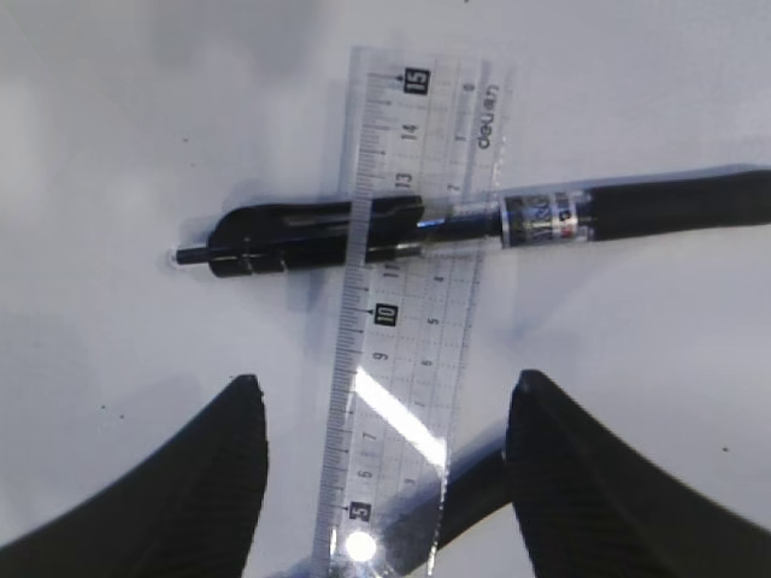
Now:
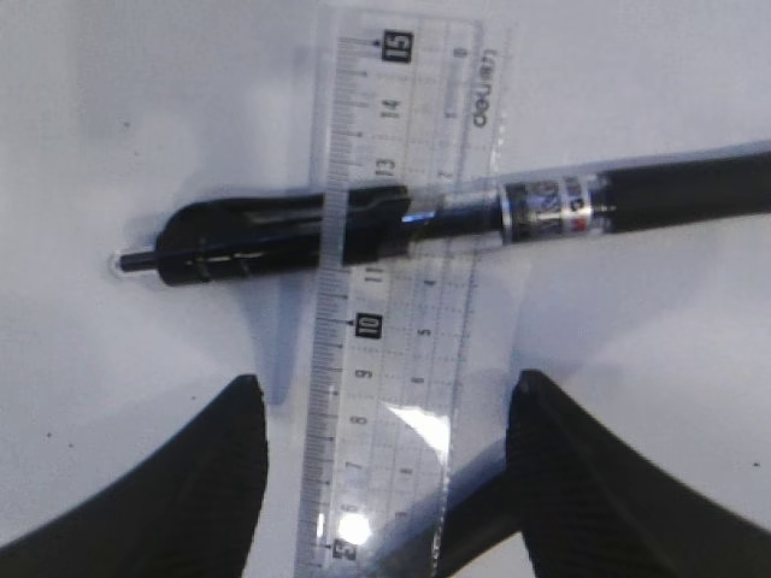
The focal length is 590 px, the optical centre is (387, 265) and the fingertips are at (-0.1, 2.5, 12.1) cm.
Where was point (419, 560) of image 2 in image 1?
[424, 526]
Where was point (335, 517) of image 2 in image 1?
[352, 482]
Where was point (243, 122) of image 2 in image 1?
[284, 140]
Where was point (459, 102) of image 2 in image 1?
[467, 128]
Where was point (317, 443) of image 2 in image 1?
[338, 416]
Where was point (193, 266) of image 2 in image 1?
[238, 261]
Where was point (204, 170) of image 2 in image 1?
[248, 179]
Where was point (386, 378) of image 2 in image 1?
[400, 360]
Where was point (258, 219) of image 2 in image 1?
[294, 222]
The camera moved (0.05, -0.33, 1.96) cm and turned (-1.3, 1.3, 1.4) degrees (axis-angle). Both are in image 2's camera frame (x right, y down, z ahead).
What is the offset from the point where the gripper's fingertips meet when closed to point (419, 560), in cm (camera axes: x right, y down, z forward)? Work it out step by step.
In image 1: (424, 526)
Lens distortion: small
Corrected for the turn = (424, 526) rotated by (1.3, -1.3, -1.4) degrees = (416, 509)
Parallax in y = 509 − 560 = -51 px
Pixels from centre = 509 − 265 = 244 px
Depth = (focal length × move down − pixels from centre × move ahead) / parallax = (590 × (-0.33) − 244 × 1.96) / (-51) = (-194.7 − 478.24) / (-51) = -672.94 / (-51) = 13.2 cm
Right of the camera = (x − centre x) × depth / focal length = (419 − 387) × 13.2 / 590 = 0.7 cm
Down from the camera = (y − centre y) × depth / focal length = (560 − 265) × 13.2 / 590 = 6.6 cm
From the fingertips = (right, down, depth) − fingertips = (0.7, 6.6, 13.2) − (-0.1, 2.5, 12.1) = (0.8, 4.1, 1.1) cm
Between the fingers? no
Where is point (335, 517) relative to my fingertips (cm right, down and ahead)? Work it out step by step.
In image 1: (352, 482)
Lens distortion: small
Corrected for the turn = (352, 482) rotated by (1.3, -1.3, -1.4) degrees = (344, 468)
Parallax in y = 468 − 517 = -49 px
Pixels from centre = 468 − 265 = 203 px
Depth = (focal length × move down − pixels from centre × move ahead) / parallax = (590 × (-0.33) − 203 × 1.96) / (-49) = (-194.7 − 397.88) / (-49) = -592.58 / (-49) = 12.1 cm
Right of the camera = (x − centre x) × depth / focal length = (335 − 387) × 12.1 / 590 = -1.1 cm
Down from the camera = (y − centre y) × depth / focal length = (517 − 265) × 12.1 / 590 = 5.2 cm
From the fingertips = (right, down, depth) − fingertips = (-1.1, 5.2, 12.1) − (-0.1, 2.5, 12.1) = (-1.0, 2.7, 0.0) cm
Between the fingers? no
